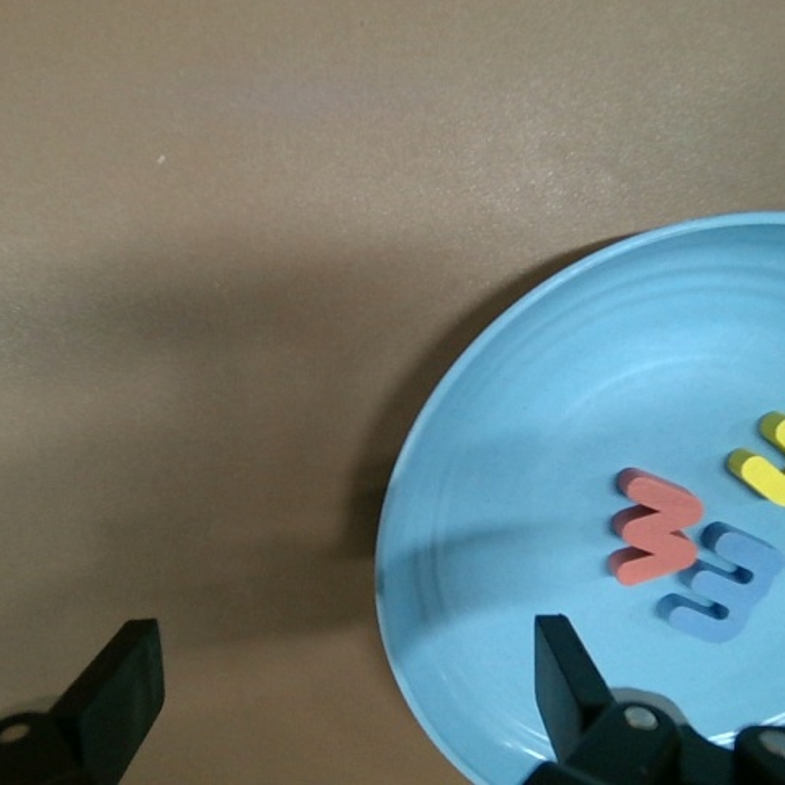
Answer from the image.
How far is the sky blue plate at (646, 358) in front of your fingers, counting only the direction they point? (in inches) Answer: 1.0
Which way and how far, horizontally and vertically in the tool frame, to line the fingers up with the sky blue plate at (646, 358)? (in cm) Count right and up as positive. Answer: (8.5, 6.8)
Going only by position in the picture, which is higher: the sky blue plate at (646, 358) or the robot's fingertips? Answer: the sky blue plate at (646, 358)
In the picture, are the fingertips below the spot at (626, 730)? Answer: no
